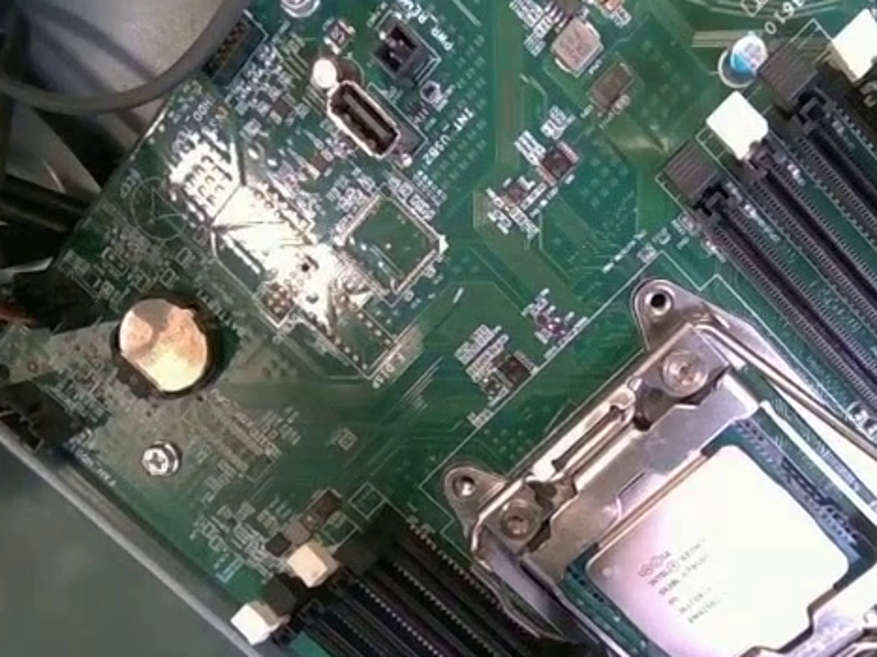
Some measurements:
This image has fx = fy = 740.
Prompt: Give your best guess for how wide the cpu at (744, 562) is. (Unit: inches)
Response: Something like 1.7 in.

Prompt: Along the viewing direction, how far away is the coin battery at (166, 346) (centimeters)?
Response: It's 15.5 cm away.

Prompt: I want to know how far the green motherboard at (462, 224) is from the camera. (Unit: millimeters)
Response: 146 mm.

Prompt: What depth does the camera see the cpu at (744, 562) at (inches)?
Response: Estimated at 6.0 in.

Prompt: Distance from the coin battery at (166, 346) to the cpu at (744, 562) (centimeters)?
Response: Looks like 12.9 cm.

